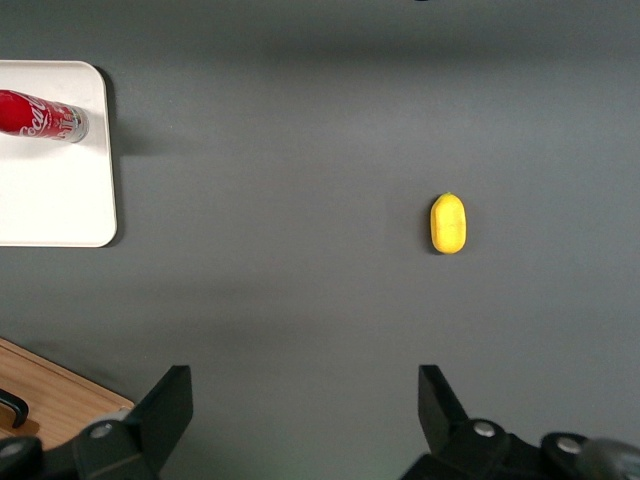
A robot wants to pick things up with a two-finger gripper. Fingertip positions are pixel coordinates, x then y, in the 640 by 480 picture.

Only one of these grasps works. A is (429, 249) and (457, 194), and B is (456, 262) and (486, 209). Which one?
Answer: A

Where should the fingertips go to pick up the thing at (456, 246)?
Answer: [[418, 228], [469, 218]]

